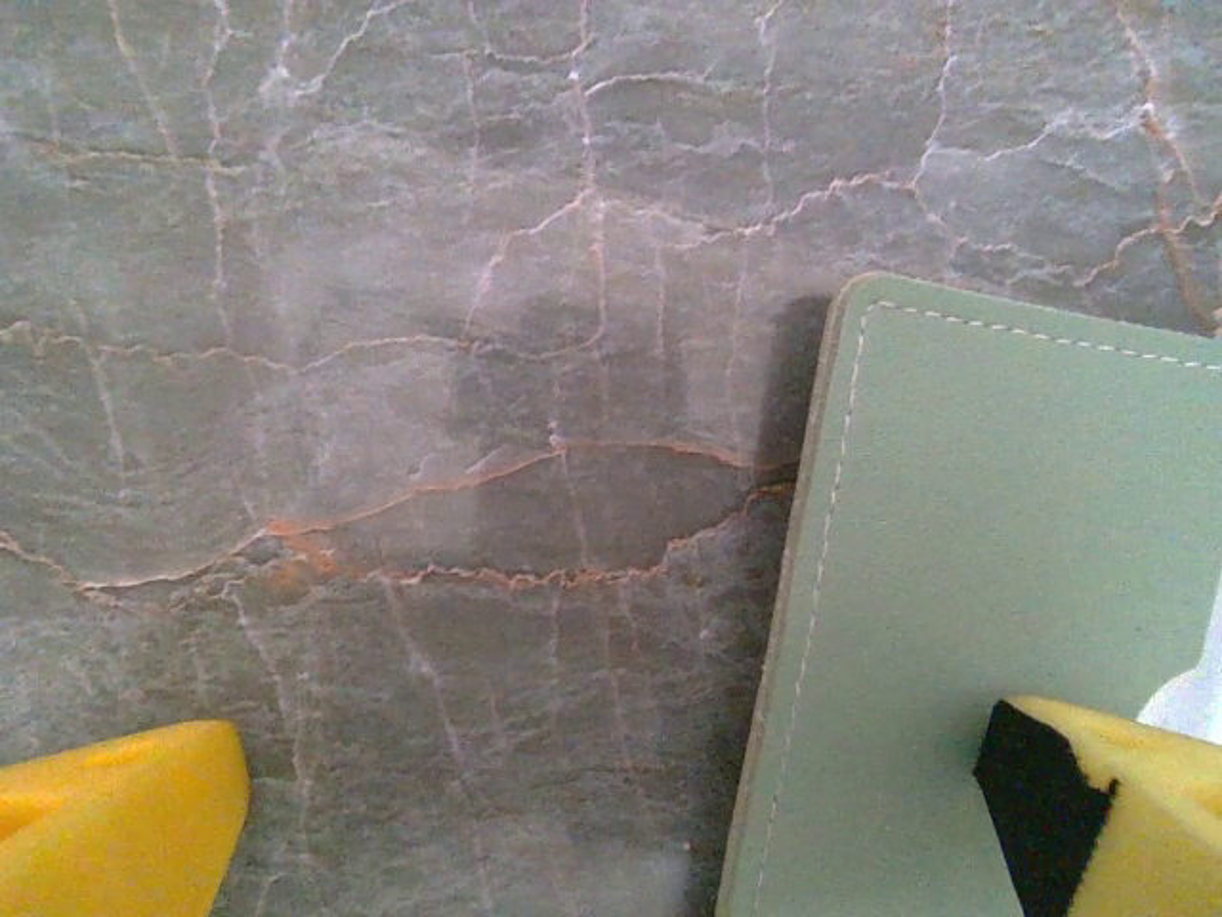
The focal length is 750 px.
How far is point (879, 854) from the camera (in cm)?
9.9
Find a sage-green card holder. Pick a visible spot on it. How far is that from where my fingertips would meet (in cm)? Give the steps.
Where the fingertips would meet: pixel (611, 738), depth ~ 9.4 cm
Sage-green card holder: pixel (1007, 524), depth ~ 9.4 cm
Ahead = object depth - fingertip depth = 9.4 - 9.4 = 0.0 cm
Right of the fingertips ~ 5.0 cm
Down from the fingertips ~ -2.7 cm
Distance = sqrt(ahead**2 + right**2 + down**2) = sqrt(0.0**2 + 5.0**2 + (-2.7)**2) = 5.7 cm
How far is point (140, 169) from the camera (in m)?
0.090
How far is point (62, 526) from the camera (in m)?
0.093
